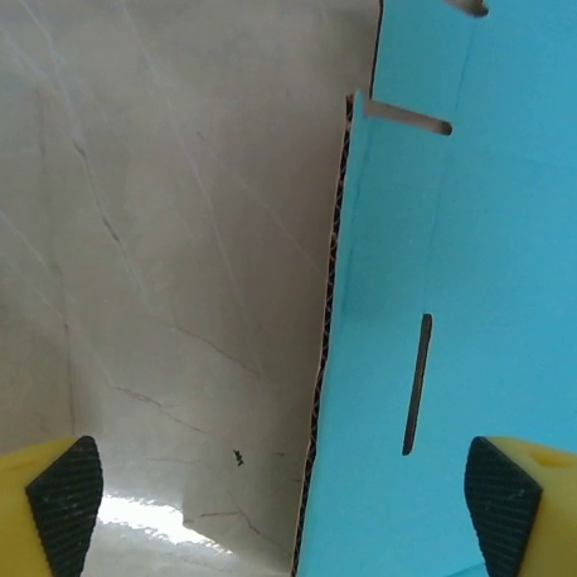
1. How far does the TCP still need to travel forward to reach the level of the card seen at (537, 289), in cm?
6.3
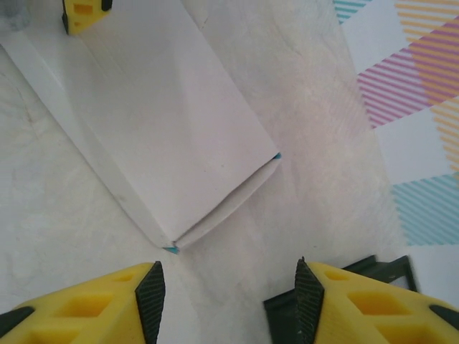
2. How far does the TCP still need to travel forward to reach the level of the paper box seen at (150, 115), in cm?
14.5
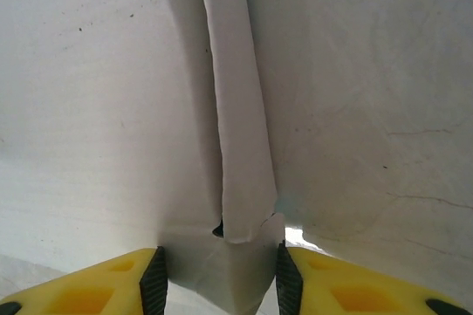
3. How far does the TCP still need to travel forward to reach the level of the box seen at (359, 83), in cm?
1.3
